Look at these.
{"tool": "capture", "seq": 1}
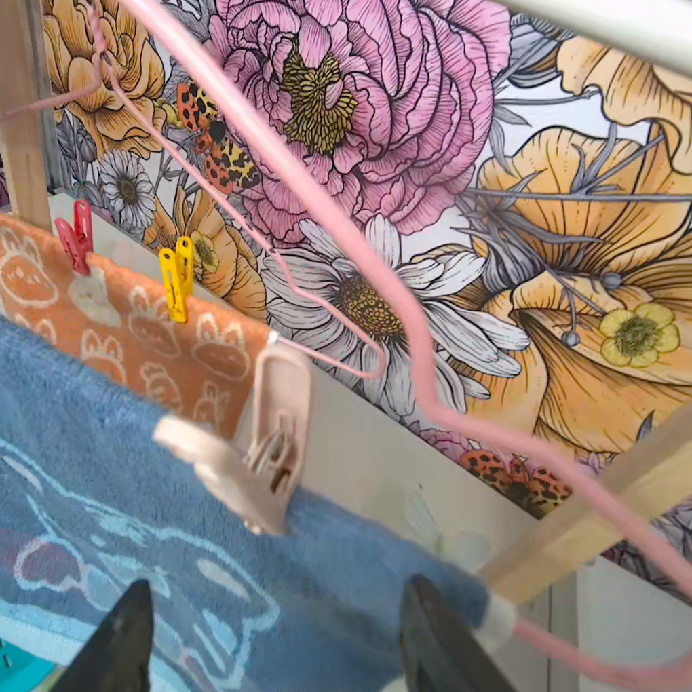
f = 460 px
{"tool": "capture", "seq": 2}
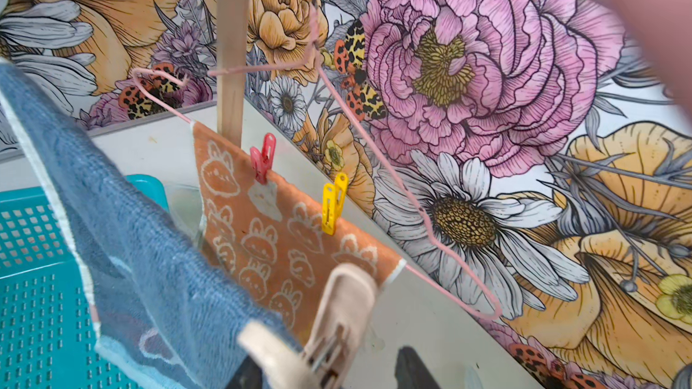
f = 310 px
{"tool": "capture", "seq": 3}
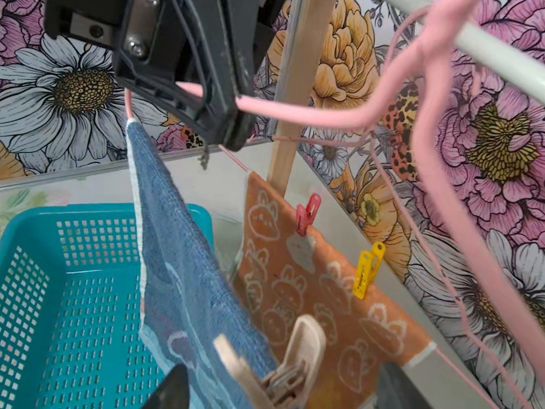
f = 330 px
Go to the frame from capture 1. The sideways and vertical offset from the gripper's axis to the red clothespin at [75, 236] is 6 inches left and 0 inches up.
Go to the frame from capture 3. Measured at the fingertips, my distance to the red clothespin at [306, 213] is 10 inches.
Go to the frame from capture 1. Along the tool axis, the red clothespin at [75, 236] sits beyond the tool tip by 10 inches.
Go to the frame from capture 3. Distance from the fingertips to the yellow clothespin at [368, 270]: 9 inches.
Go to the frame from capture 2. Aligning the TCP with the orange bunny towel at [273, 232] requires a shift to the left.
